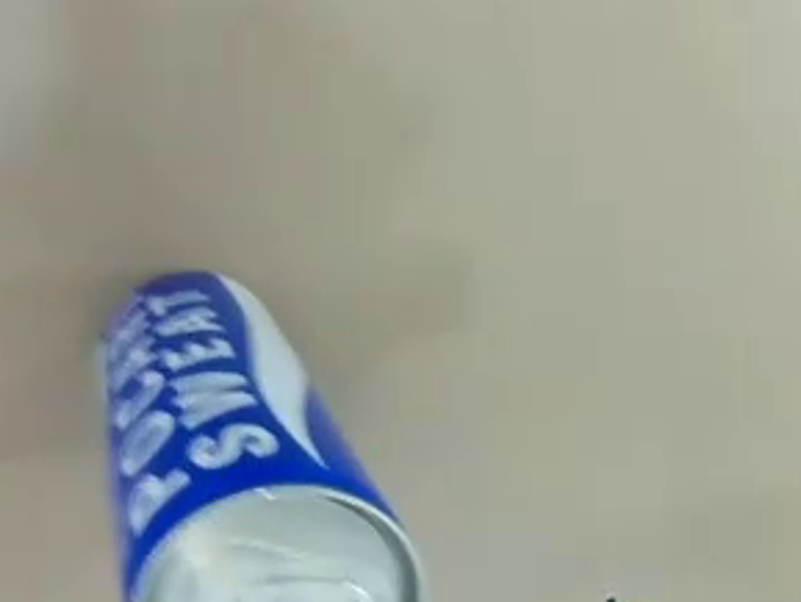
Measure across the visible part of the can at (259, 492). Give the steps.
Real size ≈ 4.6 cm
Edge pixels: (119, 563), (349, 448)
Size in the image = √((349 - 119)² + (563 - 448)²) = 257 px
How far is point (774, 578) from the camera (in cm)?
39.2
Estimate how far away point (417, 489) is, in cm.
32.3
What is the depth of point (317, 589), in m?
0.17
